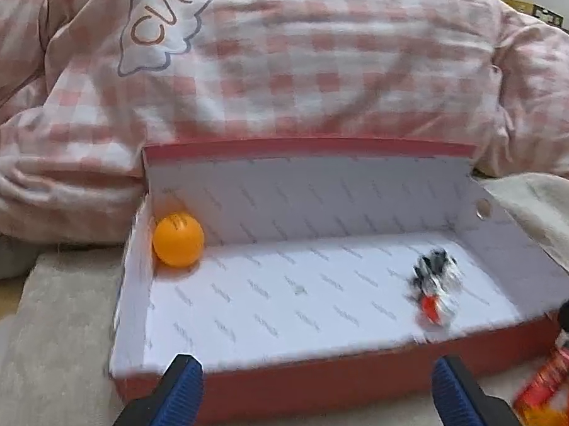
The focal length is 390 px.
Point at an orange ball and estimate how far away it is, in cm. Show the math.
Pixel: (179, 240)
Endpoints: (178, 212), (178, 267)
Span in pixels = 267 - 212 = 55 px
True span ~ 4.0 cm
Distance from the camera = focal length * true span / span in pixels = 390 * 4.0 / 55 = 28.4 cm
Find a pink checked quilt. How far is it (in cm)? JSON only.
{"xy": [63, 60], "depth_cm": 25.3}
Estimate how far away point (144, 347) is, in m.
0.217
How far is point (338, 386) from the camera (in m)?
0.182
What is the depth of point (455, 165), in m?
0.314
